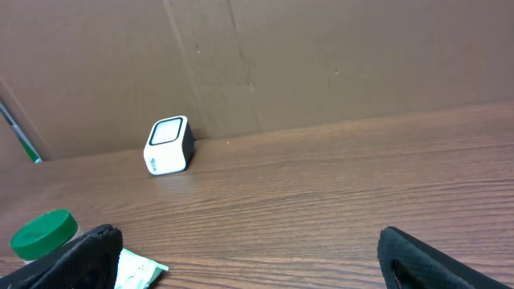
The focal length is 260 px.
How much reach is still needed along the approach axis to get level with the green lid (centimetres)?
about 17.1 cm

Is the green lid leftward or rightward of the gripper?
left

